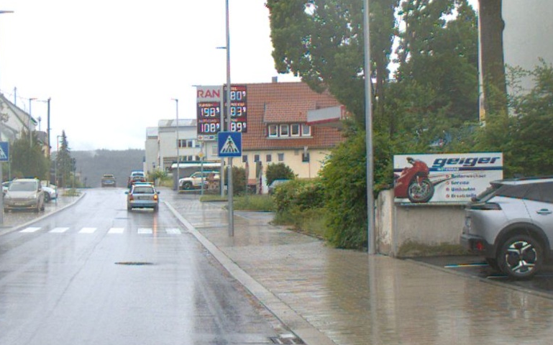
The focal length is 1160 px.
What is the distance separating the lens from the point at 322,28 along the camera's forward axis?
38058 millimetres

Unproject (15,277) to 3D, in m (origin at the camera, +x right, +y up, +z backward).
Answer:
(-10.27, -3.96, -45.03)

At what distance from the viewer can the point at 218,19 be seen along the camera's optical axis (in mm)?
35684

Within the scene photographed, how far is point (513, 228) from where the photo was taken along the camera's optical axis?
61.7ft

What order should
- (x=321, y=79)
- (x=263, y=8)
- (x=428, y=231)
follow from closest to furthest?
1. (x=428, y=231)
2. (x=263, y=8)
3. (x=321, y=79)

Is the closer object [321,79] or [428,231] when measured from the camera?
[428,231]

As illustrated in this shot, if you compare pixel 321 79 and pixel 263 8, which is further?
pixel 321 79

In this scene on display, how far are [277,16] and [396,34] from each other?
4.28 metres

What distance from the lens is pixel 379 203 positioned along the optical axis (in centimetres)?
2562

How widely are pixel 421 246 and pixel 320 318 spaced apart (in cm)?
1078

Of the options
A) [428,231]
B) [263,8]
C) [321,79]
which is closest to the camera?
[428,231]

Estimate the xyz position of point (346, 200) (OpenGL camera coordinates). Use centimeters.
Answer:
(164, -63, -2741)

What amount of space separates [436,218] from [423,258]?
4.72 feet

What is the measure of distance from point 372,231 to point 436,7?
1472 centimetres

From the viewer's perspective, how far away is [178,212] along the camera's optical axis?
36.0 metres

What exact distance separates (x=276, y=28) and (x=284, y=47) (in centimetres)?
66

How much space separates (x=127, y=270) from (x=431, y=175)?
551 inches

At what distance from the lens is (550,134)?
81.2 ft

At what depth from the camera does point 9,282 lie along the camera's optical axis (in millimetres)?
44957

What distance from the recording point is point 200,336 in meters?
35.6

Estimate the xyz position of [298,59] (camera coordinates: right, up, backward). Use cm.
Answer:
(72, 360, -3907)

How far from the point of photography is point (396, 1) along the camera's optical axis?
4085 centimetres
